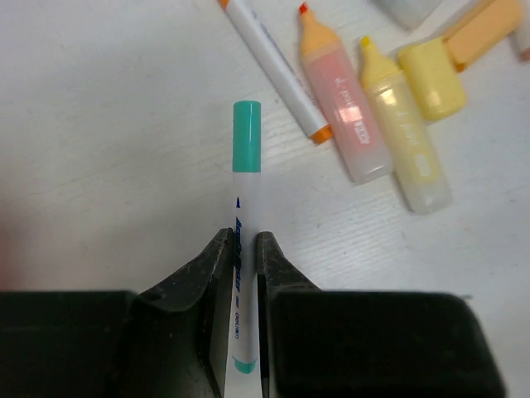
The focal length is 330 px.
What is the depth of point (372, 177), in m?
0.186
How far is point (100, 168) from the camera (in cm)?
19.4
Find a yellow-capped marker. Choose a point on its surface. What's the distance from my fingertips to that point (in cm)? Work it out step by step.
Where the fingertips would meet: pixel (247, 238), depth ~ 14.9 cm
Yellow-capped marker: pixel (383, 80), depth ~ 17.4 cm
Forward = object depth - fingertip depth = 17.4 - 14.9 = 2.5 cm
Right of the fingertips ~ 7.3 cm
Down from the fingertips ~ -8.2 cm
Distance = sqrt(forward**2 + right**2 + down**2) = sqrt(2.5**2 + 7.3**2 + (-8.2)**2) = 11.3 cm
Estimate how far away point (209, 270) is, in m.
0.095
